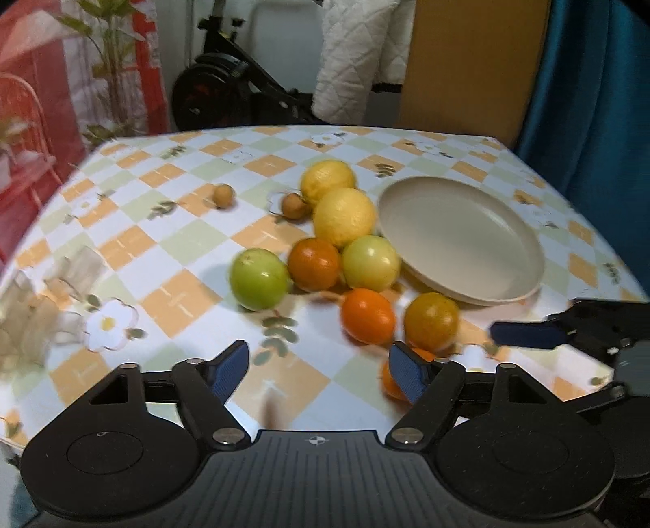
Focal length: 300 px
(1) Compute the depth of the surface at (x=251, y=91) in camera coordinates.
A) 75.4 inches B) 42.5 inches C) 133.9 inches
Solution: B
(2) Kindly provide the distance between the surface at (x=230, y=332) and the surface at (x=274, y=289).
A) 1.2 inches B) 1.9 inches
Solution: B
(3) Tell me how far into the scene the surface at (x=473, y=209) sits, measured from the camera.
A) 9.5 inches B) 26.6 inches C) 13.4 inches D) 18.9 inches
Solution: C
